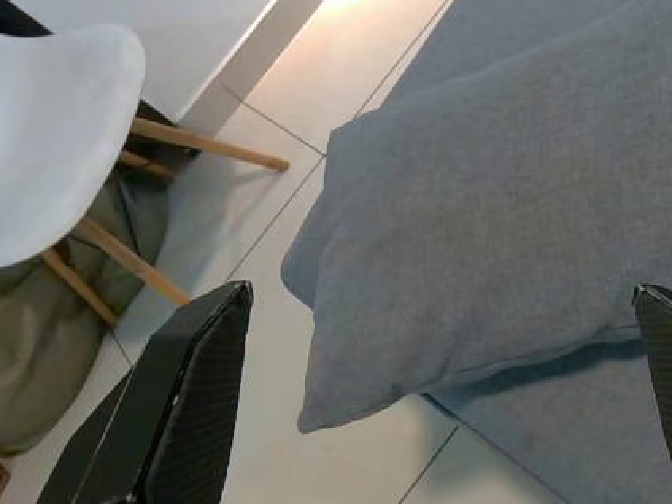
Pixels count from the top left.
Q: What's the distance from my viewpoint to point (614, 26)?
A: 40.5 centimetres or so.
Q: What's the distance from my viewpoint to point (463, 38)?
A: 64.9 centimetres or so.
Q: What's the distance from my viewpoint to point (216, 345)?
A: 9.4 centimetres or so.
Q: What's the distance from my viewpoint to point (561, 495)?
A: 43.4 centimetres or so.
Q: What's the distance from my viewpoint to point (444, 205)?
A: 39.8 centimetres or so.
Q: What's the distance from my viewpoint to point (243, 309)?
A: 11.2 centimetres or so.
